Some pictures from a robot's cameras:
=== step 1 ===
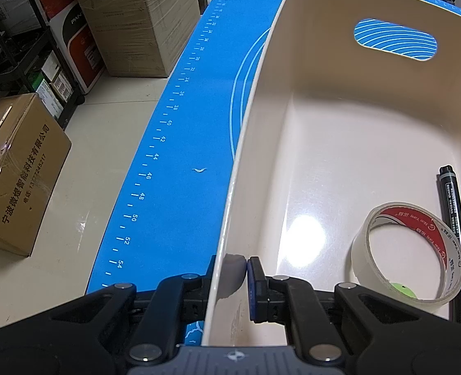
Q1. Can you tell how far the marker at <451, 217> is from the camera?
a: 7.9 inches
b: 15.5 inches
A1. a: 7.9 inches

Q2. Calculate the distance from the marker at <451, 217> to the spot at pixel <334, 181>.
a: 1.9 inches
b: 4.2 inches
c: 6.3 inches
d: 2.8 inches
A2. b: 4.2 inches

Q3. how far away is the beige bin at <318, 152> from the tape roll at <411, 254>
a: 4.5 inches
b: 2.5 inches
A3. a: 4.5 inches

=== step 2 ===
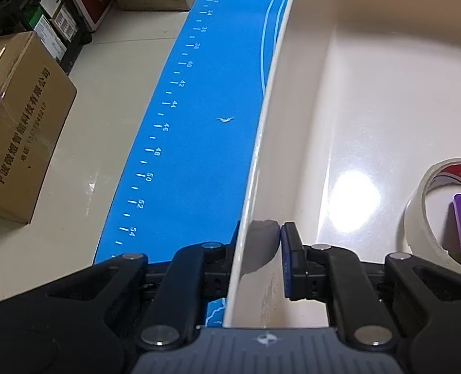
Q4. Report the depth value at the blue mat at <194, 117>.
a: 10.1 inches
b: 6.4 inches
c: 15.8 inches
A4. a: 10.1 inches

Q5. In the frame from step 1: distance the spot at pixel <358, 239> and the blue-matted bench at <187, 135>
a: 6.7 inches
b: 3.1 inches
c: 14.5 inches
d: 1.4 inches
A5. a: 6.7 inches

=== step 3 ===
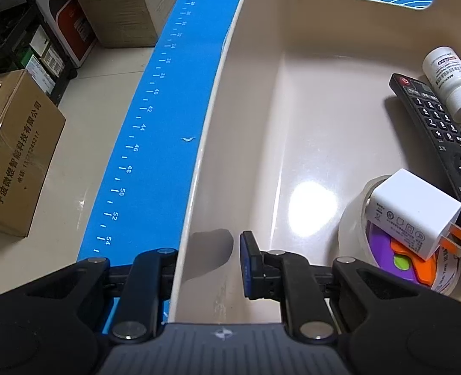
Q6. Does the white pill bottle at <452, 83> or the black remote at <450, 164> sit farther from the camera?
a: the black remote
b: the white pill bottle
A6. b: the white pill bottle

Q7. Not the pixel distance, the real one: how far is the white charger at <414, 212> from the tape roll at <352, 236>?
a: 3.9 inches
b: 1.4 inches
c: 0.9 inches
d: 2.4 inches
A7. b: 1.4 inches

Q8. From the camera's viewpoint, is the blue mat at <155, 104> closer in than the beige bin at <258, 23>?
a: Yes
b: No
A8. b: No

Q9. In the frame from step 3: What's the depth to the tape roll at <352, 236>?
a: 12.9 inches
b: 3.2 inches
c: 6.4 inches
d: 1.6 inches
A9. c: 6.4 inches

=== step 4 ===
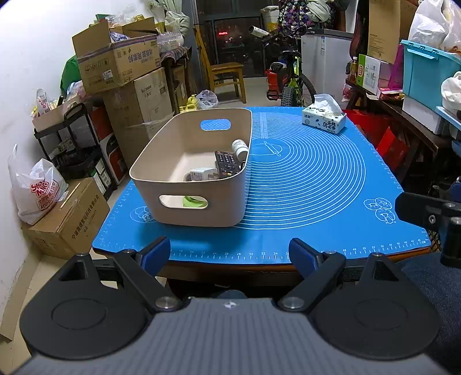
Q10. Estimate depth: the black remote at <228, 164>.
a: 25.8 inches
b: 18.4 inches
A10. b: 18.4 inches

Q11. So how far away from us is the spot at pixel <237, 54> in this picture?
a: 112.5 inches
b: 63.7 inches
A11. a: 112.5 inches

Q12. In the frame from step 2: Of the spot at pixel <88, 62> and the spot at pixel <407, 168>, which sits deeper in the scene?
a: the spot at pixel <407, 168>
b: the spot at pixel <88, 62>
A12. b: the spot at pixel <88, 62>

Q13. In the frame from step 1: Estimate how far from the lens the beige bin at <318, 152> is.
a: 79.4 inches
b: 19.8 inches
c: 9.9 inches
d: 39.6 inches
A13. c: 9.9 inches

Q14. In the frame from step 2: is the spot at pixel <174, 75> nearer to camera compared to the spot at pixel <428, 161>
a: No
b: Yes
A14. a: No

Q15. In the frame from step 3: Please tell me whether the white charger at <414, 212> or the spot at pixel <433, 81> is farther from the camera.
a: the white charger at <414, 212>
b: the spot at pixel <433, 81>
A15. b: the spot at pixel <433, 81>

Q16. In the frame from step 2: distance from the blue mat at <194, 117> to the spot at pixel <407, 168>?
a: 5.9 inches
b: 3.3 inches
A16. a: 5.9 inches

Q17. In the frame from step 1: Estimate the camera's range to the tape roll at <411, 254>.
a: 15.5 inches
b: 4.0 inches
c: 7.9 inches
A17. c: 7.9 inches

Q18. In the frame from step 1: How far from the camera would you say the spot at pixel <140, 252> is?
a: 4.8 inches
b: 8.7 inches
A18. b: 8.7 inches

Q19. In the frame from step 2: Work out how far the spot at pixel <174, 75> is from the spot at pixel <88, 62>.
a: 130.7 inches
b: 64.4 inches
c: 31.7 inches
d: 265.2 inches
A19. c: 31.7 inches

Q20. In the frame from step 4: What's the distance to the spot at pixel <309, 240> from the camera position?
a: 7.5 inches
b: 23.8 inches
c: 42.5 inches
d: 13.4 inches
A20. d: 13.4 inches

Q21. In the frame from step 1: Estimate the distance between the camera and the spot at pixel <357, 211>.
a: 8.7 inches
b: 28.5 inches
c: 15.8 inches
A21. a: 8.7 inches

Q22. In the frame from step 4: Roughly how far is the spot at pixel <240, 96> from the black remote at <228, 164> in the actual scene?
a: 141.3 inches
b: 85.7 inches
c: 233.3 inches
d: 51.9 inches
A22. b: 85.7 inches

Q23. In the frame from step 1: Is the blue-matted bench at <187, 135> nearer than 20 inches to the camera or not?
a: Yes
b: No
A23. a: Yes

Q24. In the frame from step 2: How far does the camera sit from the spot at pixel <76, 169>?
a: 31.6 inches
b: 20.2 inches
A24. a: 31.6 inches

